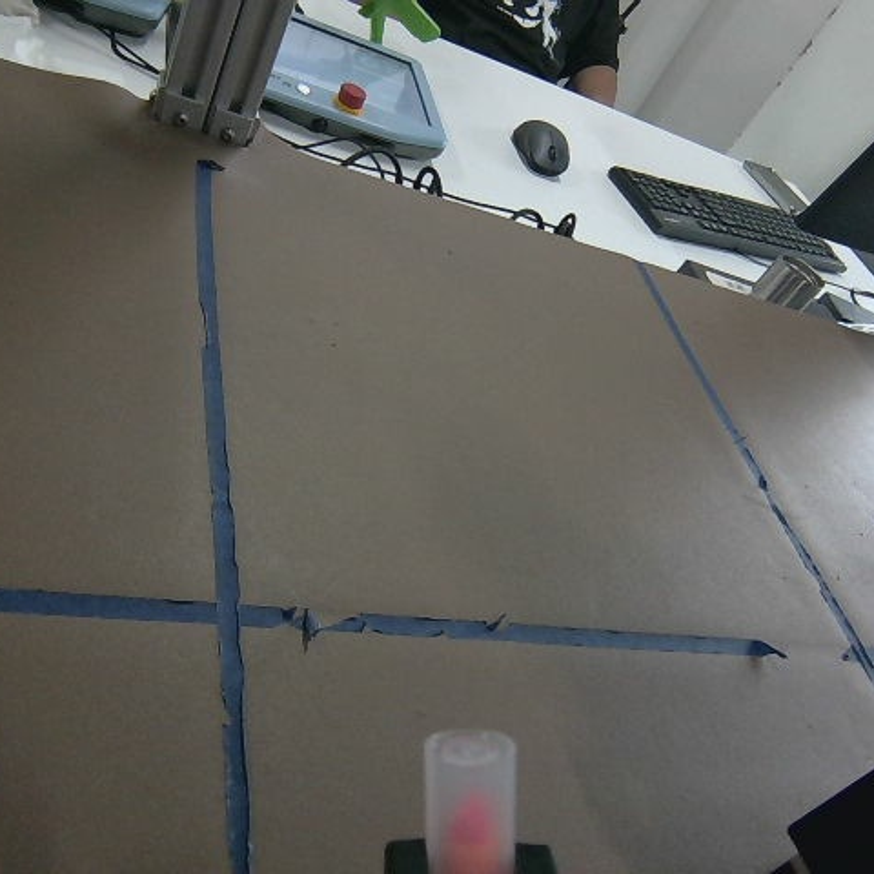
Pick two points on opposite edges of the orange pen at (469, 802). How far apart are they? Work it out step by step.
Physical size ≈ 1.6 cm
Opposite edges: (425, 802), (516, 802)
Apparent size = 516 − 425 = 91 px
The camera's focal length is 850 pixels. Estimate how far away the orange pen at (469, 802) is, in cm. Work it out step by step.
Depth = focal length × physical size ÷ apparent size = 850 × 1.6 ÷ 91 = 14.9 cm
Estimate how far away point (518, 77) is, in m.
1.313
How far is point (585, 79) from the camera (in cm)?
173.2
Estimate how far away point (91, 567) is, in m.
0.334
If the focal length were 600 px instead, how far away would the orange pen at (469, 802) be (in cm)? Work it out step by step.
Depth = focal length × physical size ÷ apparent size = 600 × 1.6 ÷ 91 = 10.5 cm
